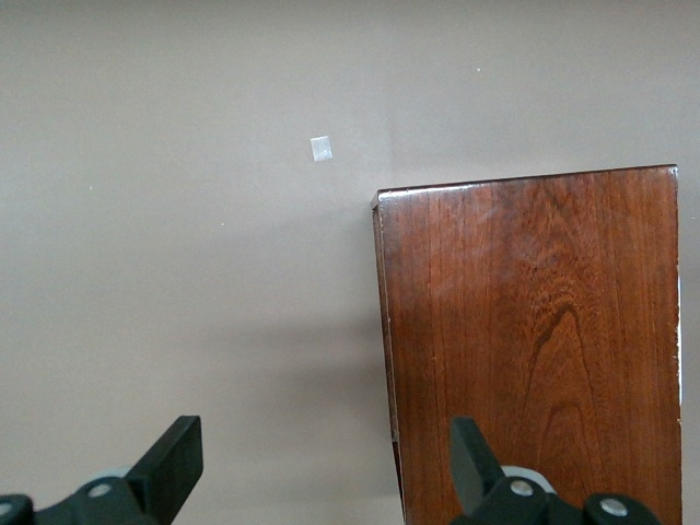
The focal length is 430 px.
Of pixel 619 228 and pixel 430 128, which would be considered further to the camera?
pixel 430 128

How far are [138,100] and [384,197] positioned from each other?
401 millimetres

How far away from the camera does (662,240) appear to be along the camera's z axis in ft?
1.201

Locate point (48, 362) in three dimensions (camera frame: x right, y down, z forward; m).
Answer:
(-0.432, 0.135, 0.595)

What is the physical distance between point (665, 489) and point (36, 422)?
2.541 ft

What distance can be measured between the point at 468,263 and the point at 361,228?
229mm

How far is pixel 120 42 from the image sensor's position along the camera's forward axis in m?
0.550

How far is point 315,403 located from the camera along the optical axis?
59.8 cm

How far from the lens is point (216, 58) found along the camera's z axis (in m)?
0.551

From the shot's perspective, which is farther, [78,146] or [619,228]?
[78,146]

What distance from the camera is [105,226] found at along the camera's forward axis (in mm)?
575

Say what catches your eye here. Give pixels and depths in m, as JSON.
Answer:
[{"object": "wooden box", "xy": [535, 350], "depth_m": 0.376}]

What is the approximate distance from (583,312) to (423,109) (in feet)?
1.072

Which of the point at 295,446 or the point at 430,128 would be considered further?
the point at 295,446

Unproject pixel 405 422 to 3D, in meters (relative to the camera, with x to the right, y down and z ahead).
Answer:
(0.047, 0.140, 0.381)

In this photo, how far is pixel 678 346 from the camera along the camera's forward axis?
0.376 meters

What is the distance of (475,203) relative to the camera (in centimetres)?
36.2

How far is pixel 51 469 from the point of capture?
2.003ft
